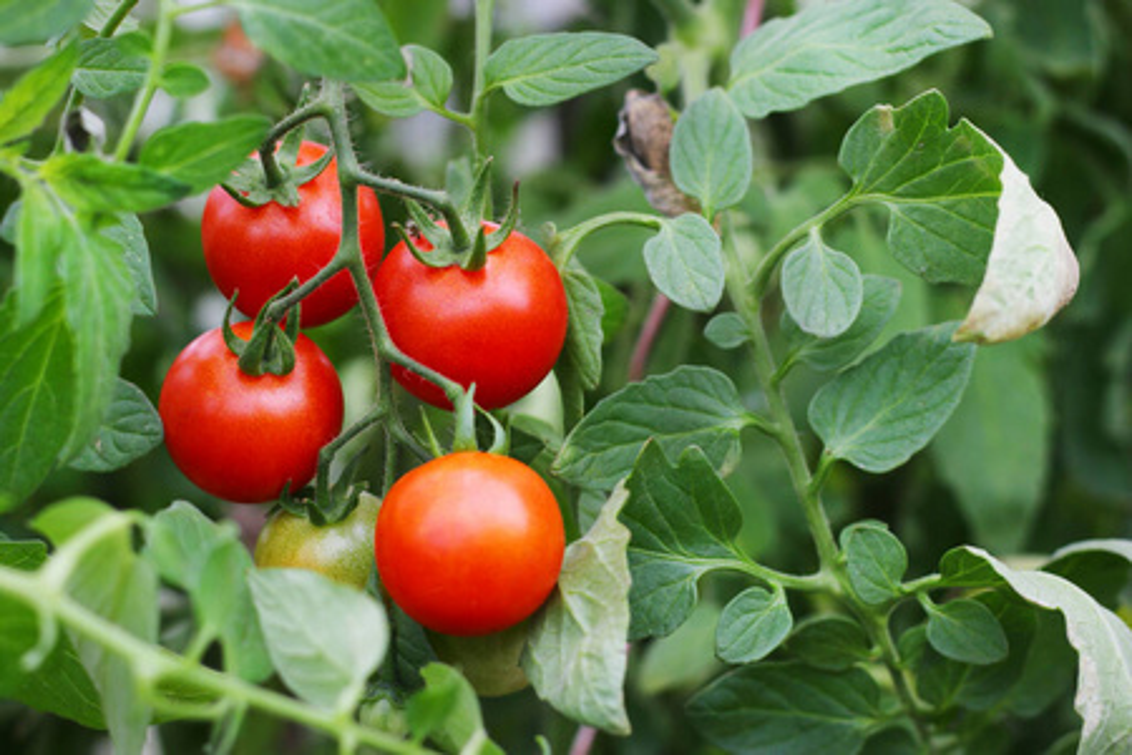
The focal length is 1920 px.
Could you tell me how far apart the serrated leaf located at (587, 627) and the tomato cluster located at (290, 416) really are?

7.5 cm

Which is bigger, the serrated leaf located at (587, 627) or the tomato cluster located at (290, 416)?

the tomato cluster

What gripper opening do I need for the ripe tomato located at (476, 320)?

3.5 cm

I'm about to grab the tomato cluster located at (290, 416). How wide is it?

7.4 cm

